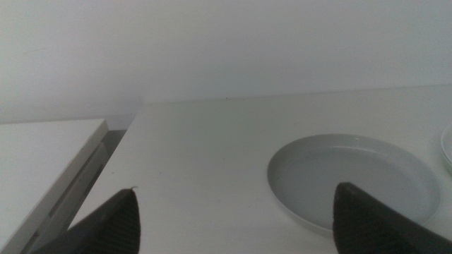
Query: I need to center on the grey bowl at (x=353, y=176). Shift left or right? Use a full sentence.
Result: The lateral correction needed for the grey bowl at (x=353, y=176) is to the right.
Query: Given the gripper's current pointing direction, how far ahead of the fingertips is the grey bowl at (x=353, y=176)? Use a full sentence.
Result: Ignoring sideways offset, the grey bowl at (x=353, y=176) is ahead of the fingertips along the gripper's pointing direction by 234 mm.
